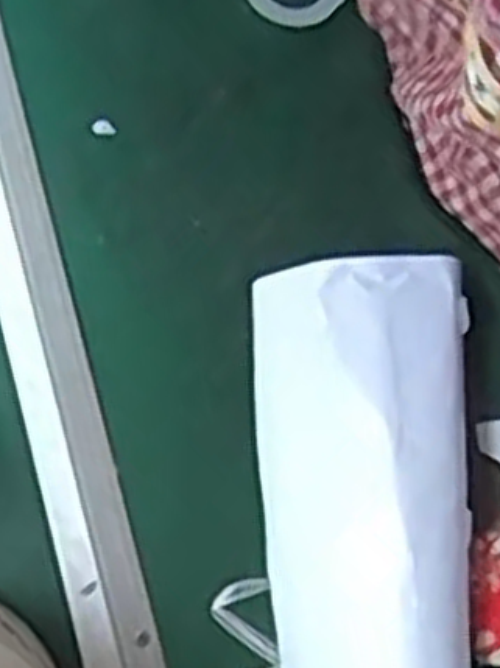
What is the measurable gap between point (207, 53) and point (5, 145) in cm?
12.7

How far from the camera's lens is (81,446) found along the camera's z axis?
581 mm

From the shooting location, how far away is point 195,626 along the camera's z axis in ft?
1.856

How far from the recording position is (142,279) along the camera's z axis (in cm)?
61.2

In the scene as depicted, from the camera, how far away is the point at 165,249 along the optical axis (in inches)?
24.38

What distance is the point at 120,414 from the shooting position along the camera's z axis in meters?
0.591

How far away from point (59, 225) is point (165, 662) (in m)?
0.240

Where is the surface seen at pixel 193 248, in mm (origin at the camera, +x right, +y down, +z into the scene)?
(-31, -47, 621)

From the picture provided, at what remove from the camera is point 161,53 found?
0.653 metres

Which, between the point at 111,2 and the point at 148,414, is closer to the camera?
the point at 148,414

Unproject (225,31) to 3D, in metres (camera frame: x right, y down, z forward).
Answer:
(-0.015, -0.172, 0.659)

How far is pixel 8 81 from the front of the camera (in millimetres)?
638

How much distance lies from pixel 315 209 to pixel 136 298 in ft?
0.362

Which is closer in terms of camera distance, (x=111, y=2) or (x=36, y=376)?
(x=36, y=376)

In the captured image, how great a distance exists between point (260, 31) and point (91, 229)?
0.503 feet

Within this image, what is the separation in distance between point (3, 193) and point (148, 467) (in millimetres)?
169

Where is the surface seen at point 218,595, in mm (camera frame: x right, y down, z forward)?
(-16, 133, 568)

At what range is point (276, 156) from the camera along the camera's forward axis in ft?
2.095

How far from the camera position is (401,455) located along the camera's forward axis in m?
0.552

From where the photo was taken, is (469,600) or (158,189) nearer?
(469,600)

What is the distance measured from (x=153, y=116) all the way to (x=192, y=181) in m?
0.045
